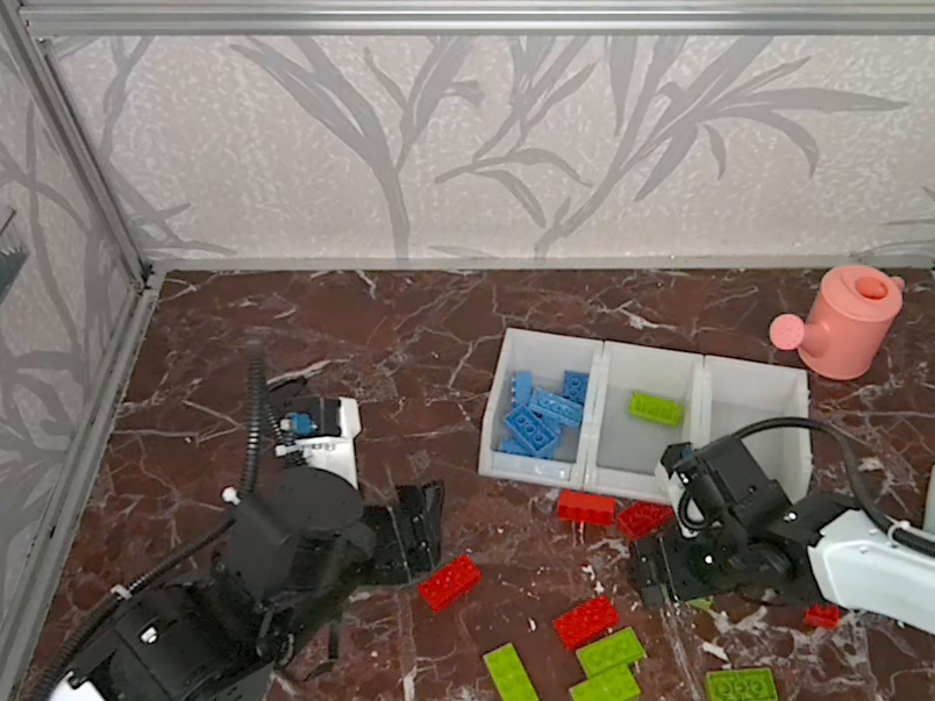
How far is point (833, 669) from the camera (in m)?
0.87
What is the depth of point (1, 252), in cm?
75.7
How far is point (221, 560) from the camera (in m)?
0.51
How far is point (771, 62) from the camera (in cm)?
103.7
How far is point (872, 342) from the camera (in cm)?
106.5
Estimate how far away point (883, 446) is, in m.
1.04
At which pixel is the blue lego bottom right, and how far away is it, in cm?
(534, 430), 99.5 cm
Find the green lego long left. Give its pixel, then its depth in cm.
(506, 667), 85.7 cm
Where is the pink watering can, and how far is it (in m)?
(844, 335), 1.046 m
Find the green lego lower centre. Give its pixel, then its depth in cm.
(608, 689), 83.9 cm
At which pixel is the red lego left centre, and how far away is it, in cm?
(444, 588), 90.5 cm
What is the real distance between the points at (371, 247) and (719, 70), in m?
0.54
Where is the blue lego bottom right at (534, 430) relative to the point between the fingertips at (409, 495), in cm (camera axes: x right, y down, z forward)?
11.2, -2.6, 27.8
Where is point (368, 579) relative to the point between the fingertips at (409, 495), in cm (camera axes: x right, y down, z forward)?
-1.7, 4.0, -10.7
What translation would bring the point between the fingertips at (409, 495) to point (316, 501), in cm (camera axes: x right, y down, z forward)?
-3.3, -3.3, -20.1
